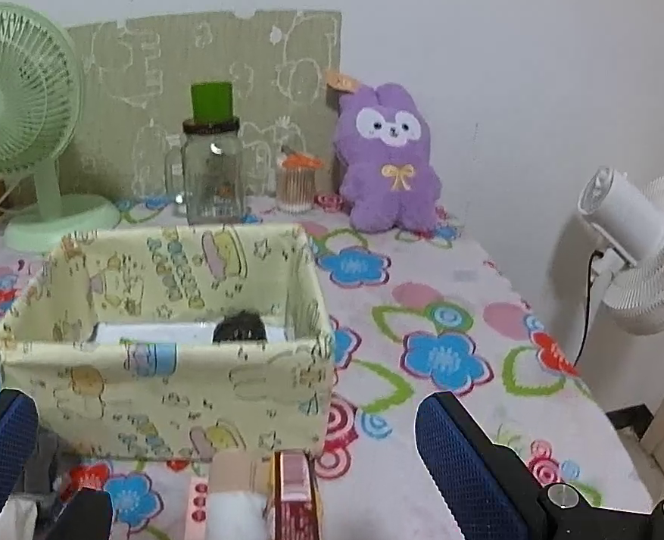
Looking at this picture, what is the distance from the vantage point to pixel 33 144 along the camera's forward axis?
0.424 metres

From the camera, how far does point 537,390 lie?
0.350 m

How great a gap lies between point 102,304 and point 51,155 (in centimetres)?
22.7

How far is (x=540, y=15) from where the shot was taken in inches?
24.89

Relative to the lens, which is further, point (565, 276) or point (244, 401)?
point (565, 276)

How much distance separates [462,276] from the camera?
50.9cm

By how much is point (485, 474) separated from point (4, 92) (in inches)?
20.35

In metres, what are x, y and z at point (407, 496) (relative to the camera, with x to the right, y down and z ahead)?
(0.052, 0.137, 0.262)

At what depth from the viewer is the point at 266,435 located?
26.3cm

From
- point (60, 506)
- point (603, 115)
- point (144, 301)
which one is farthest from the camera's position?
point (603, 115)

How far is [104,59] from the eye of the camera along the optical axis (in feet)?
1.881

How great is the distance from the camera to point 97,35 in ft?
1.818

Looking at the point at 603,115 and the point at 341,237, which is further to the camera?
the point at 603,115

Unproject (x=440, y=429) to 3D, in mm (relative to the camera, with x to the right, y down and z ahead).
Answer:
(27, 37, 105)

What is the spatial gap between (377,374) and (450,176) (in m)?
0.473

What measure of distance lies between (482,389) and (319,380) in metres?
0.169

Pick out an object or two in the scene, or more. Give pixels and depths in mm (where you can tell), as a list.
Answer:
- white roll (235, 532): 205 mm
- small brown box (293, 518): 192 mm
- pale yellow fabric storage box (168, 396): 236 mm
- white fan (653, 259)

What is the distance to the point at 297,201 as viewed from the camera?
2.123ft
